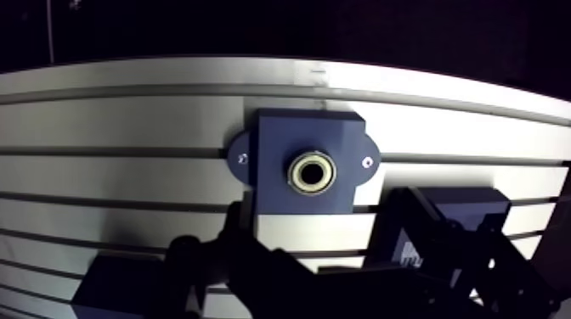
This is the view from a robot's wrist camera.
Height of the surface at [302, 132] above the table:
2.5 centimeters
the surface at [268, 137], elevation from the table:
2.5 centimeters
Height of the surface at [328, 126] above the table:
2.4 centimeters
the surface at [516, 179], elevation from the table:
0.0 centimeters
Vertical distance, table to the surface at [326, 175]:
3.2 centimeters
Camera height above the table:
23.4 centimeters
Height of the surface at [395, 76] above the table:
0.0 centimeters
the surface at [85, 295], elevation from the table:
5.7 centimeters
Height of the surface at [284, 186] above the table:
2.6 centimeters
